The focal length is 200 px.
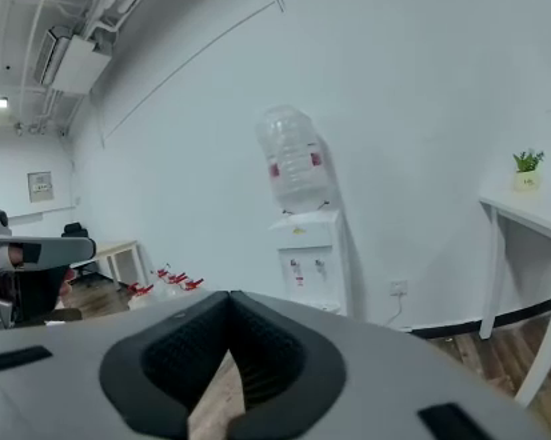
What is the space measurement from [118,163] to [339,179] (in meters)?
2.365

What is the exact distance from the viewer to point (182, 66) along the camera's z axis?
122.3 centimetres

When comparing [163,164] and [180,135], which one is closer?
[180,135]

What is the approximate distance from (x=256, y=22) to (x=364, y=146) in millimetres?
1045

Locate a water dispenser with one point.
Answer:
(302, 220)

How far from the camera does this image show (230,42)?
3.402 feet

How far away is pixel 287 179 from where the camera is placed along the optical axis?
884mm

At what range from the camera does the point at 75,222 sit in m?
2.820

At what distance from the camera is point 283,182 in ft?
2.930

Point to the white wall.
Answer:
[406,55]

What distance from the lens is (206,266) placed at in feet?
5.124

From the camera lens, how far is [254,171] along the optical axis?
47.79 inches

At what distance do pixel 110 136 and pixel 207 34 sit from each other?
181.7cm

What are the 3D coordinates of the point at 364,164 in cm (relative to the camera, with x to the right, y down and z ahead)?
(45.2, -26.3, 97.1)

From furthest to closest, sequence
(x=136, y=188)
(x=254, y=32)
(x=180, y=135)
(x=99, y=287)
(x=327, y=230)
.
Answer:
(x=99, y=287), (x=136, y=188), (x=180, y=135), (x=254, y=32), (x=327, y=230)

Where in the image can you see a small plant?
(526, 162)

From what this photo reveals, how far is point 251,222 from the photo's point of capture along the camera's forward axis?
1.304 m

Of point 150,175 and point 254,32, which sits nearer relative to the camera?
point 254,32

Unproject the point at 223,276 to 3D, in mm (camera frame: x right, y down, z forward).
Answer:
(-387, 444, 1507)

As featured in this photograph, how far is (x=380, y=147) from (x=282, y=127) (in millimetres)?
501
